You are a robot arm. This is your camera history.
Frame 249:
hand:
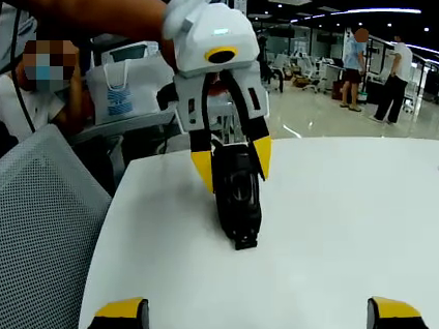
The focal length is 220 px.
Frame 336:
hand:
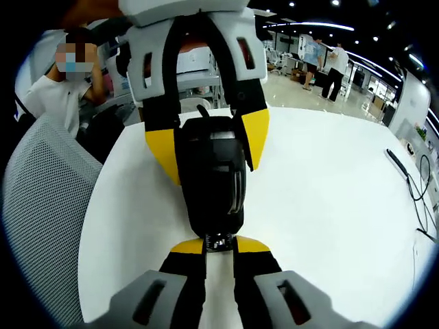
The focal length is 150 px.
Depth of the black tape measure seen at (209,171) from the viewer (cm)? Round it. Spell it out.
nine centimetres
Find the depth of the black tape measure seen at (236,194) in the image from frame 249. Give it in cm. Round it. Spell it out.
twenty-two centimetres
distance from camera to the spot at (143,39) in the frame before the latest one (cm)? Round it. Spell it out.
twenty-four centimetres
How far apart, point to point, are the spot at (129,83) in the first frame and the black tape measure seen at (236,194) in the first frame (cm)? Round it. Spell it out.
seventy-seven centimetres
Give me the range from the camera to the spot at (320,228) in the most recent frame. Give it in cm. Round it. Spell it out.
twelve centimetres
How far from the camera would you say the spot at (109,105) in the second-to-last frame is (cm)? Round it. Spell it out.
eighty-one centimetres
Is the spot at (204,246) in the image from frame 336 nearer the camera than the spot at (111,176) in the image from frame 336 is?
yes
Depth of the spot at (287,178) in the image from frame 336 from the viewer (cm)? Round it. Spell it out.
seventeen centimetres
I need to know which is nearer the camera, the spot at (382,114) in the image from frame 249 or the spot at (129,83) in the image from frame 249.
the spot at (129,83) in the image from frame 249
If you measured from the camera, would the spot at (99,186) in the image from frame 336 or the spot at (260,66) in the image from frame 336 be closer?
the spot at (260,66) in the image from frame 336
